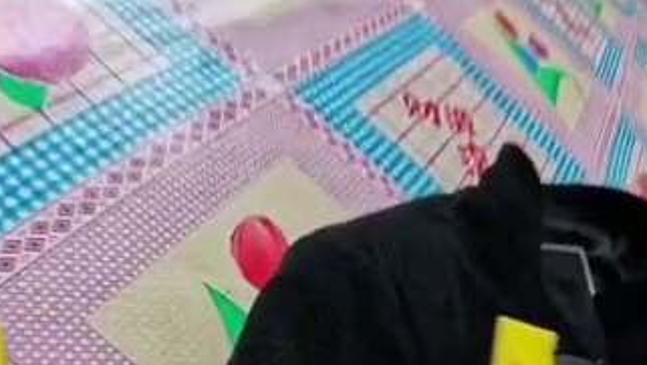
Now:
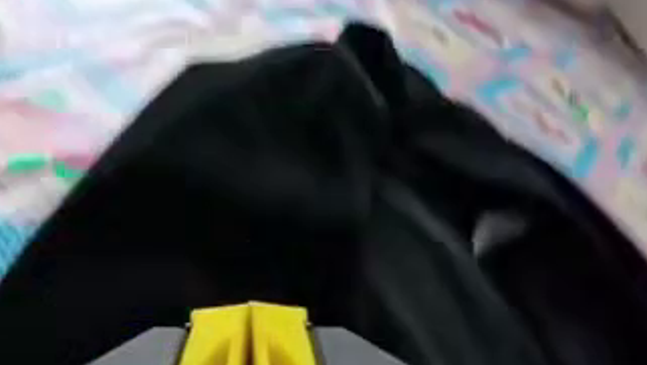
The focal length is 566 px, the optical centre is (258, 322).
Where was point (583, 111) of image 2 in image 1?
[597, 5]
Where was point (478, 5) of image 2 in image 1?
out of view
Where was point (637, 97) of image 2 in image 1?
out of view
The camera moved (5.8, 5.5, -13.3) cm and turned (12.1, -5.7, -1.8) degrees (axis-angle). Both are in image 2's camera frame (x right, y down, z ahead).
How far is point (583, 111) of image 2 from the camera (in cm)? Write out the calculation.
Same point in image 1: (597, 5)
Lens distortion: too large to triangulate
Depth ≈ 100.1 cm
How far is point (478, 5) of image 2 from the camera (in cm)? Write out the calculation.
Same point in image 1: out of view, so can't triangulate
Depth ≈ 115.1 cm
